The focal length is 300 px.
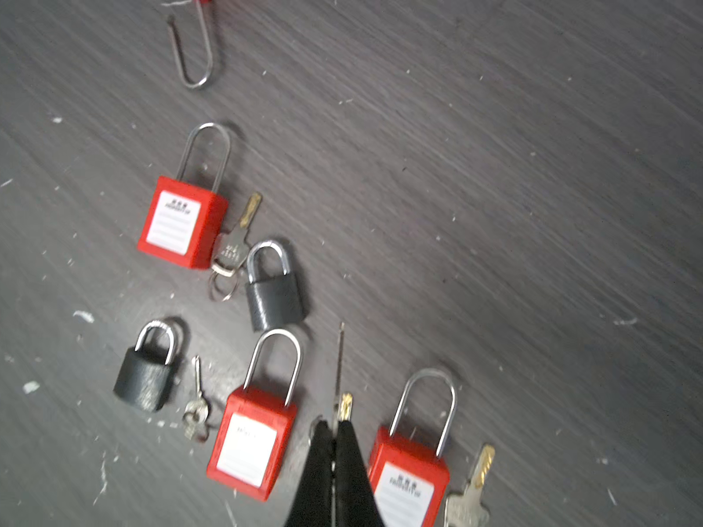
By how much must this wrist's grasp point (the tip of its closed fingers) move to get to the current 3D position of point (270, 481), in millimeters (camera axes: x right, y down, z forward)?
(-38, 62, 66)

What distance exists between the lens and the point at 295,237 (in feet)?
0.617

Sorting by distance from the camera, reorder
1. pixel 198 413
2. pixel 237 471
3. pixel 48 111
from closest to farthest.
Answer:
pixel 237 471 < pixel 198 413 < pixel 48 111

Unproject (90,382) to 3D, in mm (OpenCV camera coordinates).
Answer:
(-178, 76, 190)

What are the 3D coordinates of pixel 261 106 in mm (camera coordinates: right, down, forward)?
(-61, -98, 194)

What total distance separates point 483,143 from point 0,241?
34.0 cm

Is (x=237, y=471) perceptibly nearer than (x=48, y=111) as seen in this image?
Yes

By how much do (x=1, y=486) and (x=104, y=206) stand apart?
197mm

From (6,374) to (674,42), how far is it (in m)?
0.471

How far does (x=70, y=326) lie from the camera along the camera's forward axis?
193 mm

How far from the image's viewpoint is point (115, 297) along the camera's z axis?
19.2cm

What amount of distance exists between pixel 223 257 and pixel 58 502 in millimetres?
193

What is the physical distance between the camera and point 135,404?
6.86 inches

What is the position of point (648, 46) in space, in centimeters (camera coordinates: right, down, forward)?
(17.2, -11.8, 18.5)

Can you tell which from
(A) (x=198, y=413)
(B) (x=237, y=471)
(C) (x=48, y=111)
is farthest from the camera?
(C) (x=48, y=111)

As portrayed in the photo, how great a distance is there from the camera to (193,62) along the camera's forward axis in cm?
19.9

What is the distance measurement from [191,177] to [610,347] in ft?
0.896

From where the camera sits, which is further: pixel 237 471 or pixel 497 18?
pixel 497 18

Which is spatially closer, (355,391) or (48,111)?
(355,391)

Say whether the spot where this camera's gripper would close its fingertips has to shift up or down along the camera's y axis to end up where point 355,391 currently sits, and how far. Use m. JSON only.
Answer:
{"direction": "down", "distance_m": 0.022}

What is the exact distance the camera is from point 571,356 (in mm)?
176

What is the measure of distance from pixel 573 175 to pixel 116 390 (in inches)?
11.91

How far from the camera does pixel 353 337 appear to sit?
0.182 meters

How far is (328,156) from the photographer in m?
0.190

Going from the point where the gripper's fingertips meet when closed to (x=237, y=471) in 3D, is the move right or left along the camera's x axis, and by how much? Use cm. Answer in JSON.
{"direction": "left", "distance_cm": 5.7}

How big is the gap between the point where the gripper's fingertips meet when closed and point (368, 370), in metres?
0.089

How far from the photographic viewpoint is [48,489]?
0.614 ft
